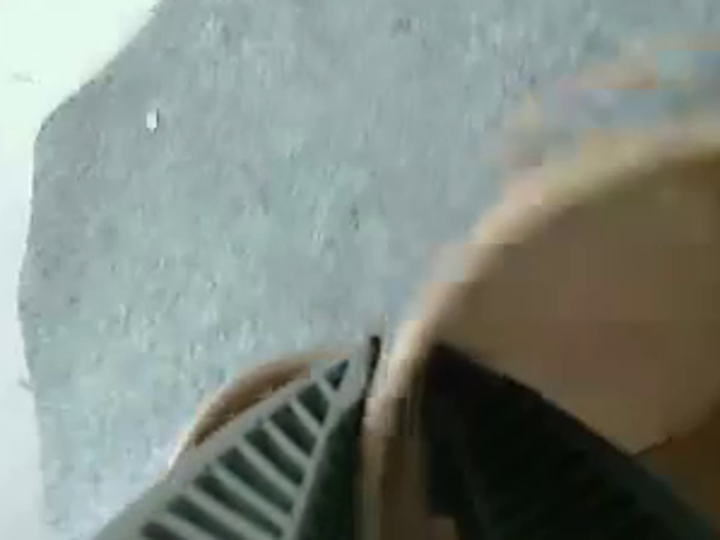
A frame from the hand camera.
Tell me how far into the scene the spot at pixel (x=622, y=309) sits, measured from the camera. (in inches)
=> 7.1 inches from the camera.
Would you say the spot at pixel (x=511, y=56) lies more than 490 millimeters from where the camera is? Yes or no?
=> No.
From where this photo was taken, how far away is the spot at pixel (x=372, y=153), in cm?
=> Estimated at 33.1 centimeters.
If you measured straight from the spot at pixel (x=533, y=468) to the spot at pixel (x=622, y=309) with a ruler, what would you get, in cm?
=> Roughly 7.9 centimeters in a straight line.
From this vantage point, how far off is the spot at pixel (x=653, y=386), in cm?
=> Estimated at 18.5 centimeters.
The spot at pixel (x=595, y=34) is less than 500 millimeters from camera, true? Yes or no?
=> Yes.
